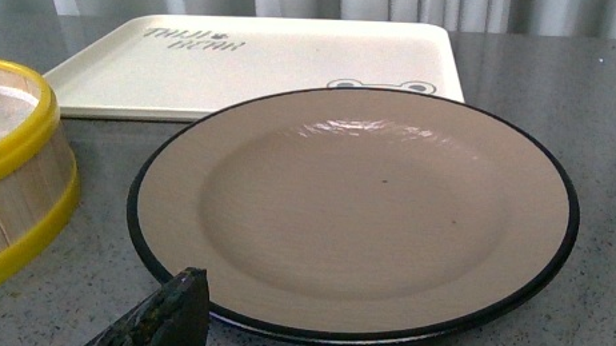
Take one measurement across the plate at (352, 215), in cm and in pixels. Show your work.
Real span ≈ 20.5 cm
Edge pixels: (128, 216), (578, 216)
Apparent span = 578 - 128 = 450 px
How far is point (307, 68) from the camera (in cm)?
54.6
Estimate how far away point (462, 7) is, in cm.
66.6
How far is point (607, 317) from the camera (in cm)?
25.6
